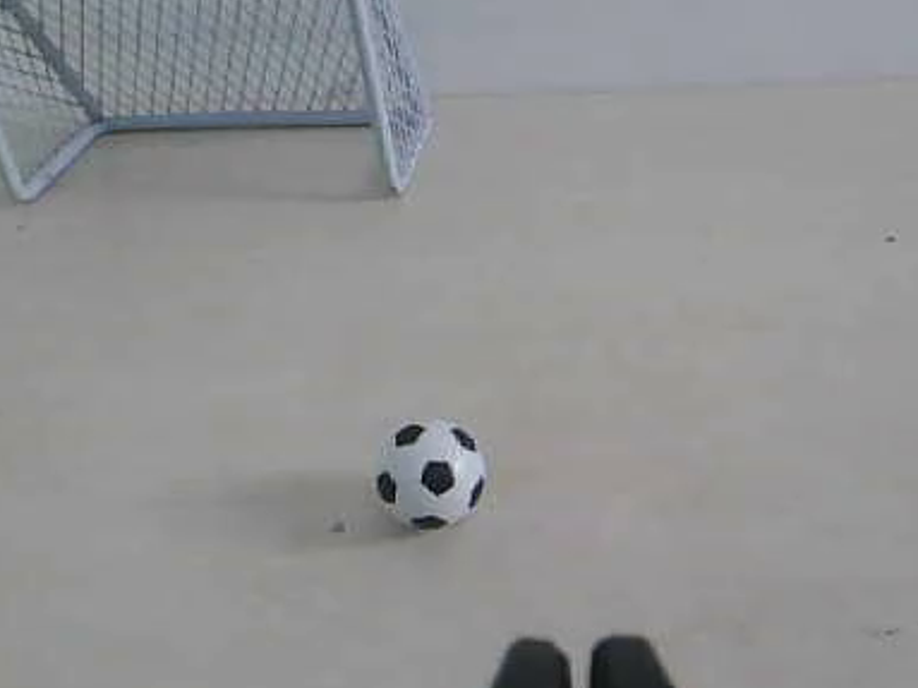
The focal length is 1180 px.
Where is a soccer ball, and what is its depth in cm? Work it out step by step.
Pixel: (430, 480)
Edges: (377, 474), (485, 474)
Apparent size = 485 - 377 = 108 px
True size ≈ 3.5 cm
Depth = focal length * true size / apparent size = 1180 * 3.5 / 108 = 38.2 cm
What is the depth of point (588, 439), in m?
0.428
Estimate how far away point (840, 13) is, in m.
0.641
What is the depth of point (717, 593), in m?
0.362
